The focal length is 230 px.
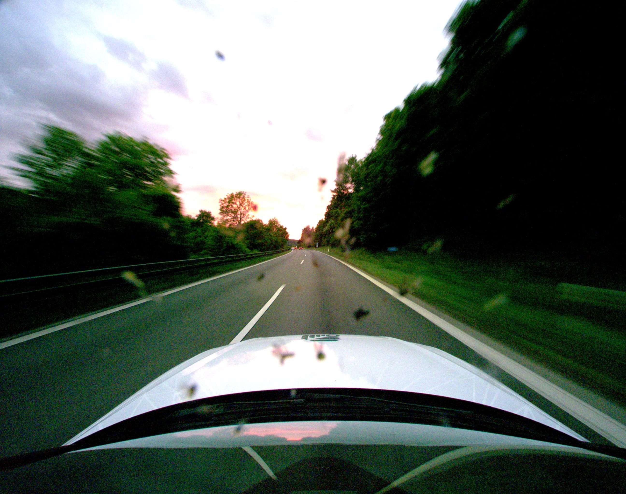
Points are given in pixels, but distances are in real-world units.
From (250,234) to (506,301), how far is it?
55.7m

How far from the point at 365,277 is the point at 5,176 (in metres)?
22.7

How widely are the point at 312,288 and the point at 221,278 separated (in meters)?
5.42

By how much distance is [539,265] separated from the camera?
7.34 metres

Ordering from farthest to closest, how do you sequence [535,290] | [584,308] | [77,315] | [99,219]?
1. [99,219]
2. [77,315]
3. [535,290]
4. [584,308]

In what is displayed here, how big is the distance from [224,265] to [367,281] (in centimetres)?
1003

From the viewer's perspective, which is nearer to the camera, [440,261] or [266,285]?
[266,285]

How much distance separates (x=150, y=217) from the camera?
13.0 meters

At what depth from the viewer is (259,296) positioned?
7.24 meters

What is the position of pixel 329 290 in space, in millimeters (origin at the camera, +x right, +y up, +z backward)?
(405, -1506, -7902)

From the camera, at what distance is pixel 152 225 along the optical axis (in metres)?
13.6

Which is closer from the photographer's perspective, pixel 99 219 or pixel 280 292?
pixel 280 292

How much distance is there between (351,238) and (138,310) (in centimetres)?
3346

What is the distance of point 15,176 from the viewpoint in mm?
16728

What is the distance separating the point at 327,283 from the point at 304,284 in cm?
93

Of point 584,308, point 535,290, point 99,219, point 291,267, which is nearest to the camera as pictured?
point 584,308

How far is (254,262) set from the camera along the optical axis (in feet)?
76.1

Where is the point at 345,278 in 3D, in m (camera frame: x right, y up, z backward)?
(1.28, -1.49, -10.71)

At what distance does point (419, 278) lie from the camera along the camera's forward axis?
808 centimetres

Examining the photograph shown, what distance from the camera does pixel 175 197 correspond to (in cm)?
1758

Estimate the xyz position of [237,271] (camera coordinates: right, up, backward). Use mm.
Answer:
(-5061, -1612, -14793)

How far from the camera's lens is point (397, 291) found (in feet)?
25.5

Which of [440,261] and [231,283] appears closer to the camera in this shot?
[231,283]
